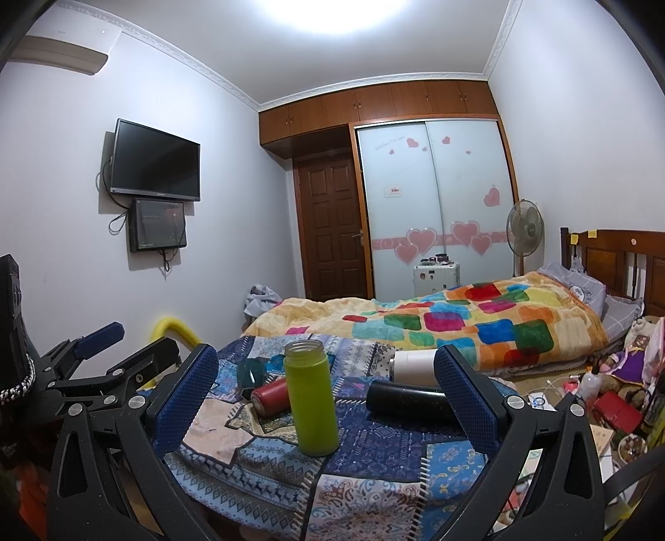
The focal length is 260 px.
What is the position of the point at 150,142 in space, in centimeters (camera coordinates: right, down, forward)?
(-102.4, -78.1, 109.7)

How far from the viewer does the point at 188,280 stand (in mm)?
1549

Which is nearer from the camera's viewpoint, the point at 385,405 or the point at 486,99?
the point at 385,405

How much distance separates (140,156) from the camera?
104.2cm

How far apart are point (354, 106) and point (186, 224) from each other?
6.379ft

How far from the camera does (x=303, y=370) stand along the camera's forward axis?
31.0 cm

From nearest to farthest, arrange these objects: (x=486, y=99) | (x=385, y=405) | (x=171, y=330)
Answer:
(x=385, y=405) < (x=171, y=330) < (x=486, y=99)

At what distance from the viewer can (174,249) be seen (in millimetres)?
1434

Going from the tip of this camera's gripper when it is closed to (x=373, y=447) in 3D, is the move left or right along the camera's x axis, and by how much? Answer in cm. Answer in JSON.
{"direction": "right", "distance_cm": 7.3}

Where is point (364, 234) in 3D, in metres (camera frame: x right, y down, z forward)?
(0.367, -0.388, 2.376)

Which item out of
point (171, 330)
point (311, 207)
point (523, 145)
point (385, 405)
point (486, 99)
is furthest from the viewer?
point (311, 207)

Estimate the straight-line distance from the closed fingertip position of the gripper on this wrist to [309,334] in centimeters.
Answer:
79.2

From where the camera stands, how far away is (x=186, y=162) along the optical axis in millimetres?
1412

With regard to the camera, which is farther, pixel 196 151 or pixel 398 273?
pixel 398 273

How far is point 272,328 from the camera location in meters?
1.037

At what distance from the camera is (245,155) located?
7.371 feet

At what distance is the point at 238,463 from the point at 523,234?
6.769 feet

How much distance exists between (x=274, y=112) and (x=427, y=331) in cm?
272.8

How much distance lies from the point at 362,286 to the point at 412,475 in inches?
112.13

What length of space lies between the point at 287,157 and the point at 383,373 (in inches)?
118.84

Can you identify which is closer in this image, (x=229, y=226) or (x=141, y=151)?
(x=141, y=151)

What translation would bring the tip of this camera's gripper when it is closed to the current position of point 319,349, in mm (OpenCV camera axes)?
(-9, 60, 199)

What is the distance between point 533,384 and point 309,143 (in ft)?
9.672

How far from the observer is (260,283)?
2.447 meters

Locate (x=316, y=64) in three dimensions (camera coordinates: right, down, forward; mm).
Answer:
(-79, -1929, 1752)

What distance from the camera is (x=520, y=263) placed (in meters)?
1.791

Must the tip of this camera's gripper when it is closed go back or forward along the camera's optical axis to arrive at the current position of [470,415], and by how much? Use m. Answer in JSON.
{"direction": "back", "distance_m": 0.051}
